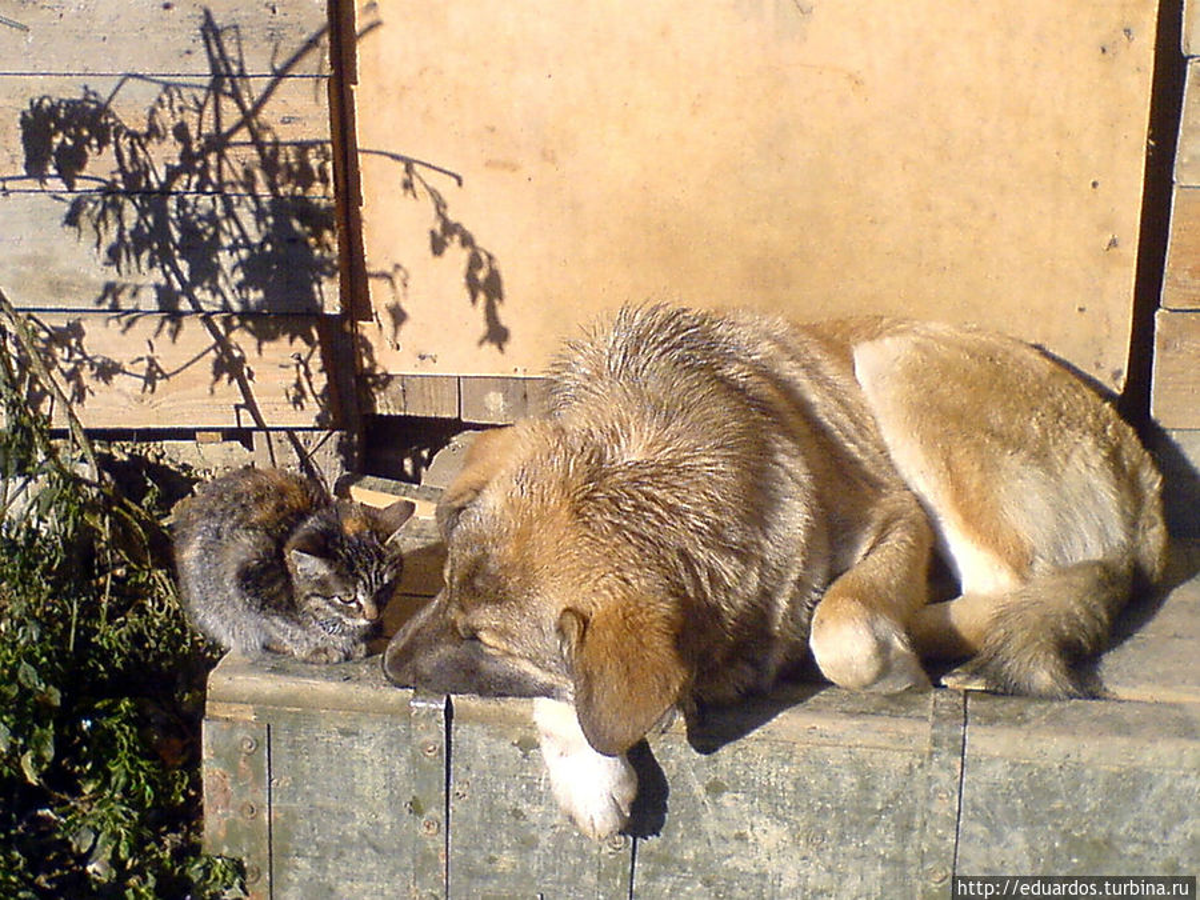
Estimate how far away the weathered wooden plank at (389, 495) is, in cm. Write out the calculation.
Endpoints: (342, 480), (437, 504)
Real size ≈ 39.3 cm
Size in pixels = √((437 - 342)² + (504 - 480)²) = 98 px
Focal length ≈ 1160 px
Distance from the camera = focal length × real size / size in pixels = 1160 × 39.3 / 98 = 465.2 cm
